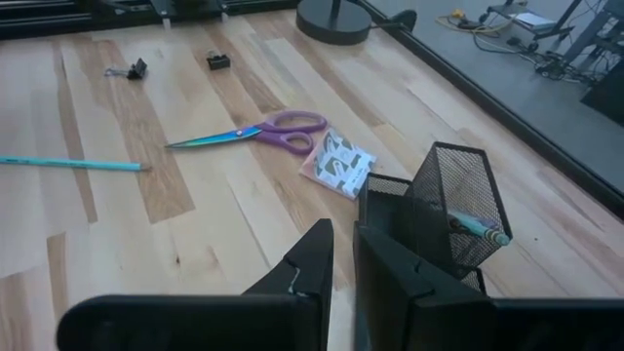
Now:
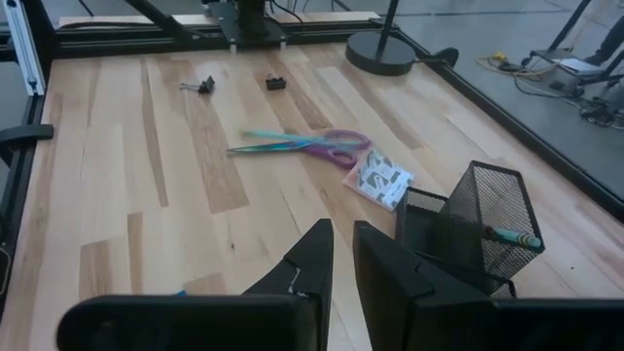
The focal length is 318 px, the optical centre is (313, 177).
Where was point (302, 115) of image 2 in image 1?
[251, 97]
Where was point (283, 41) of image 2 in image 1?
[224, 11]
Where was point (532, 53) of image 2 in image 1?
[489, 9]
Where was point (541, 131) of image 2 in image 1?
[500, 88]
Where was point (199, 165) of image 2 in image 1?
[133, 167]
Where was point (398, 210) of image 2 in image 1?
[360, 197]
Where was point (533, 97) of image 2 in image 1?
[492, 54]
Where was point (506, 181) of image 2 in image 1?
[471, 160]
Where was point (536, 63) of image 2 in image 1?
[494, 20]
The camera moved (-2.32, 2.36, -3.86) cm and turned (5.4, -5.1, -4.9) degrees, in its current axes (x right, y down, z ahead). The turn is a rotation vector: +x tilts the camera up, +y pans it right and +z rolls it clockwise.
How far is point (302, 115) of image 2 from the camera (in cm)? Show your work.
In image 1: (251, 97)
Lens distortion: small
Without the rotation = (251, 97) rotated by (-5.4, 5.1, 4.9) degrees = (286, 125)
Disparity in x = 286 - 302 = -16 px
Pixels from centre = 286 - 313 = -27 px
Depth = (focal length · move right - pixels from centre · move ahead) / disparity = (318 · (-2.32) - (-27) · (-3.86)) / (-16) = (-737.76 - 104.22) / (-16) = -841.98 / (-16) = 52.6 cm
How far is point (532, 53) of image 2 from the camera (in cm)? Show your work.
In image 1: (489, 9)
Lens distortion: small
Without the rotation = (489, 9) rotated by (-5.4, 5.1, 4.9) degrees = (532, 54)
Disparity in y = 54 - 53 = 1 px, too small to triangulate
Estimated depth ≈ 310.7 cm
